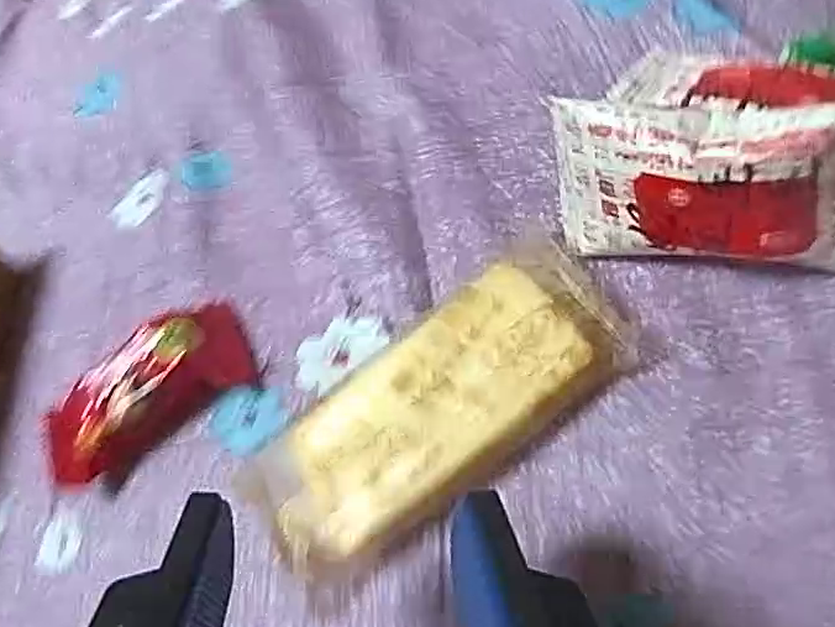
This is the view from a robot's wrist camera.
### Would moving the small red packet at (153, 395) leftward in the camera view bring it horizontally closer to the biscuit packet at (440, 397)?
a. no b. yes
a. no

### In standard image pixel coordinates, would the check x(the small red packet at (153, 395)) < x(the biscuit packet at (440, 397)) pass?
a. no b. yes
b. yes

